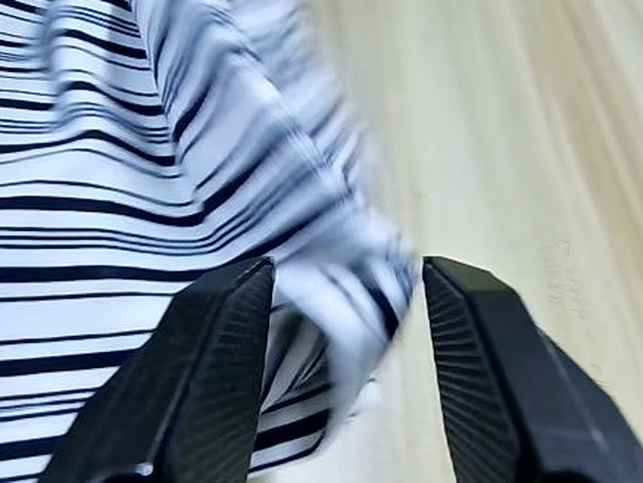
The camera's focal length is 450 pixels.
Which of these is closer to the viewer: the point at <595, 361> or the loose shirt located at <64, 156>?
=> Going with the loose shirt located at <64, 156>.
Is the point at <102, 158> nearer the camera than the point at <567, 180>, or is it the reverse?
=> The closer one is the point at <102, 158>.
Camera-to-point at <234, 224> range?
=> The depth is 0.149 metres.
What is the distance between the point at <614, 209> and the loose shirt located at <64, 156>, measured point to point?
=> Best guess: 0.250 metres.
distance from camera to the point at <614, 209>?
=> The camera is 0.227 metres from the point at <614, 209>.
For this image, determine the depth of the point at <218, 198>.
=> Estimated at 0.153 metres.
